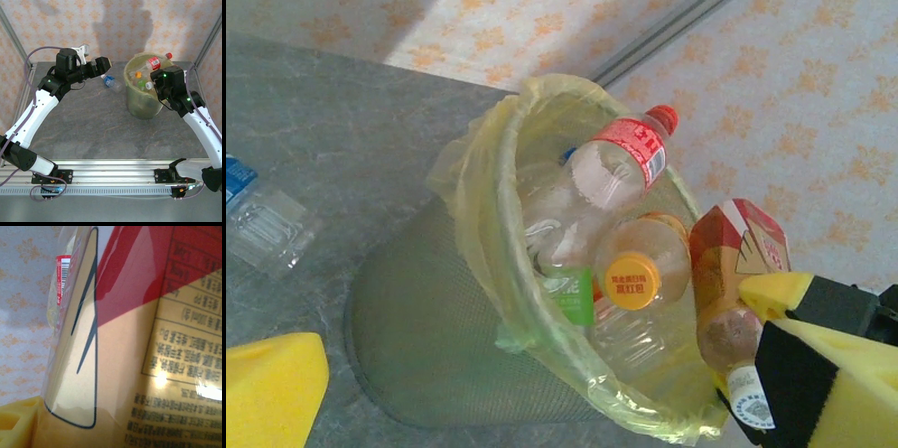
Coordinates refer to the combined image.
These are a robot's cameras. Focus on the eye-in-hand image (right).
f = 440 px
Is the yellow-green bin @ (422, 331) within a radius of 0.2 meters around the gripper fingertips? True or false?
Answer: false
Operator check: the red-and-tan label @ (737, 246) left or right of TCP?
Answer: right
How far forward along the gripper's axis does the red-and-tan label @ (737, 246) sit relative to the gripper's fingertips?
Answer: 18.8 centimeters
